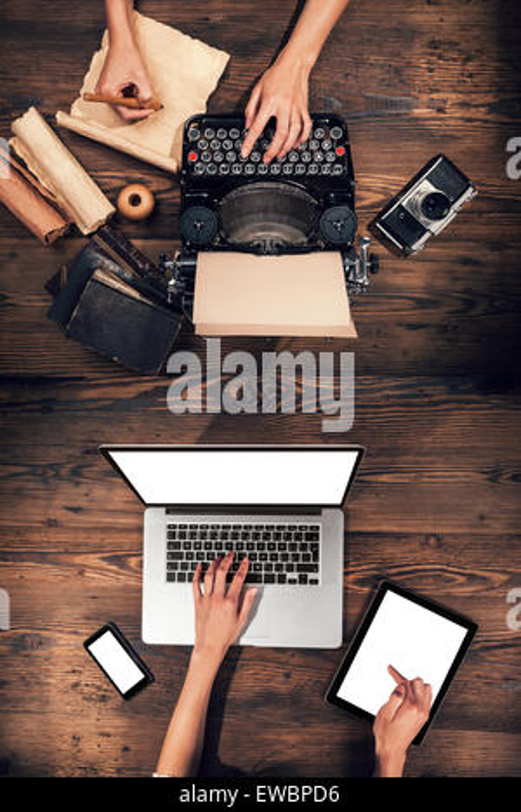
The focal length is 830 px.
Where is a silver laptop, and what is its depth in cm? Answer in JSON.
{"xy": [250, 526], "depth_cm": 136.2}
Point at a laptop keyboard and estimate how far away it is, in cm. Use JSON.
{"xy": [250, 542], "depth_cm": 136.2}
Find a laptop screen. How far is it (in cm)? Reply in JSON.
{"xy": [238, 474], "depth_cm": 122.0}
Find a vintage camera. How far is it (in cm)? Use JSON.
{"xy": [424, 207], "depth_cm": 140.8}
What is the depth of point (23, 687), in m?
1.403
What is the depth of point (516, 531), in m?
1.406
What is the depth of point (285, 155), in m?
1.326
